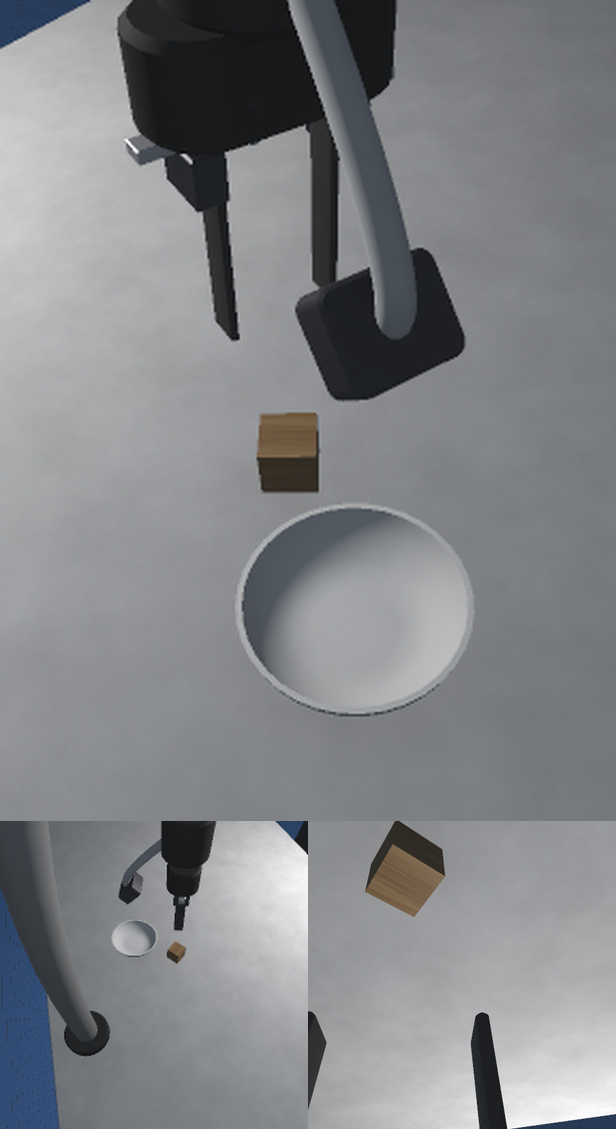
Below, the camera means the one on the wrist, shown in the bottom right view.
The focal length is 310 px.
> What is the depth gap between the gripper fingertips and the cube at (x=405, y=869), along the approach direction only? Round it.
0.10 meters or so.
